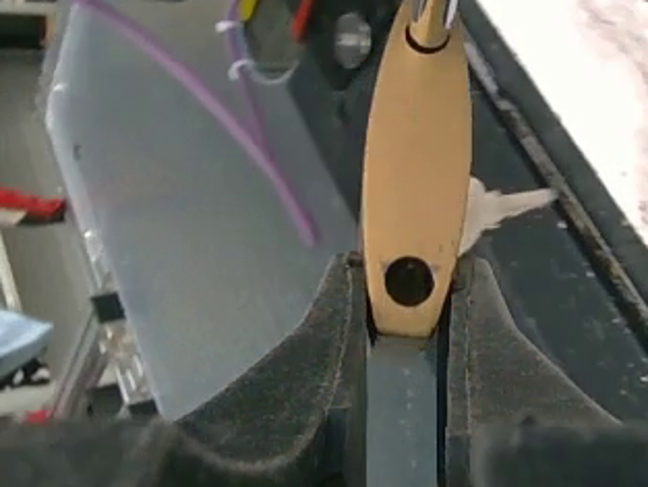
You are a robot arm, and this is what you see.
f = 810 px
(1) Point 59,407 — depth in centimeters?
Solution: approximately 98.2 cm
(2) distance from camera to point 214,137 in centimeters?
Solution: approximately 61.5 cm
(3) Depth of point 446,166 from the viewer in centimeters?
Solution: approximately 11.9 cm
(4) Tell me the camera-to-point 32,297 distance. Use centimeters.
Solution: approximately 235.4 cm
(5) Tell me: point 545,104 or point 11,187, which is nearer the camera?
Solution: point 545,104
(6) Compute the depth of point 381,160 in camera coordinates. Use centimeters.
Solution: approximately 12.0 cm
